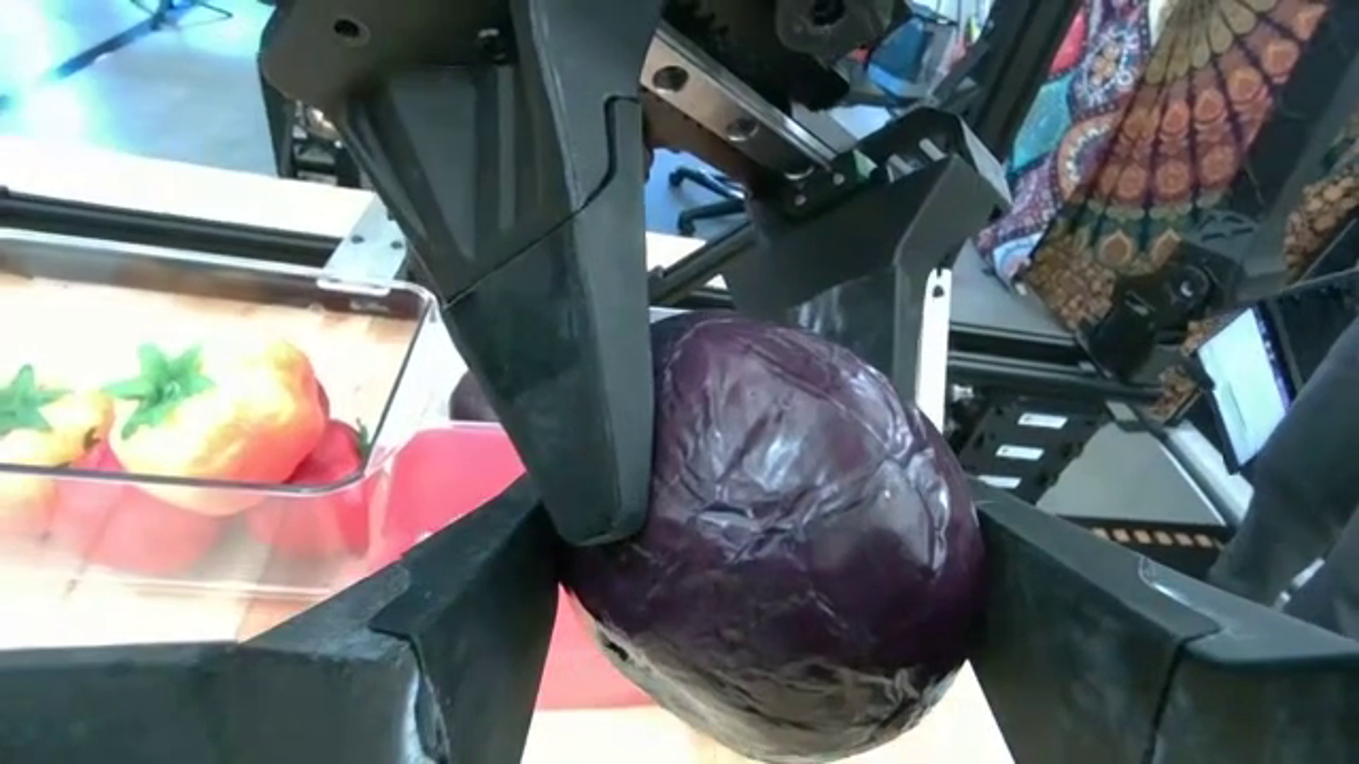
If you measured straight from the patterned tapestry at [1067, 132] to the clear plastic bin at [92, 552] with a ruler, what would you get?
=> 292.4 cm
